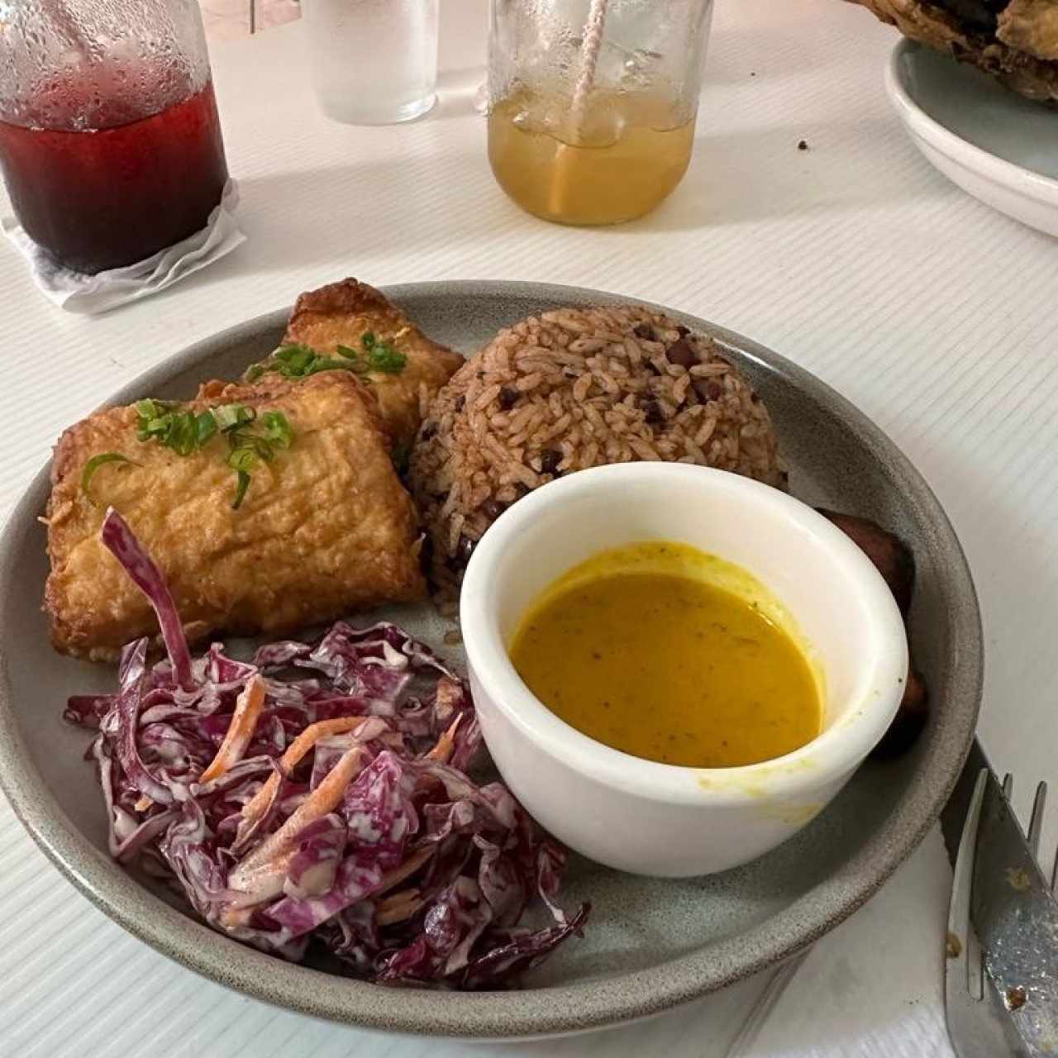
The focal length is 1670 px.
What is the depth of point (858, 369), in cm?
55.9
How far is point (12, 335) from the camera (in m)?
0.562
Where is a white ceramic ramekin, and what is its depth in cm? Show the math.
Position in the image: (648, 789)
Edges: (464, 624), (898, 703)
Size in the image = √((898 - 464)² + (703 - 624)²) = 441 px
Real size ≈ 10.0 cm
Depth = focal length · real size / size in the image = 1670 · 10.0 / 441 = 37.9 cm
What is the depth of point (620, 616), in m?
0.410
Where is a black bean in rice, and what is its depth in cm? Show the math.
Position in the image: (578, 417)
Edges: (410, 471), (733, 369)
Size in the image = √((733 - 410)² + (471 - 369)²) = 339 px
Real size ≈ 9.3 cm
Depth = focal length · real size / size in the image = 1670 · 9.3 / 339 = 45.8 cm
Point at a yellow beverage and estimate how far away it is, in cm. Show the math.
Position in the image: (588, 154)
Edges: (489, 154), (690, 154)
Size in the image = 690 - 489 = 201 px
Real size ≈ 7.2 cm
Depth = focal length · real size / size in the image = 1670 · 7.2 / 201 = 59.8 cm
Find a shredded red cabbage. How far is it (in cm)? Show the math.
Position in the image: (323, 802)
Edges: (120, 679), (559, 941)
Size in the image = √((559 - 120)² + (941 - 679)²) = 511 px
Real size ≈ 11.8 cm
Depth = focal length · real size / size in the image = 1670 · 11.8 / 511 = 38.6 cm
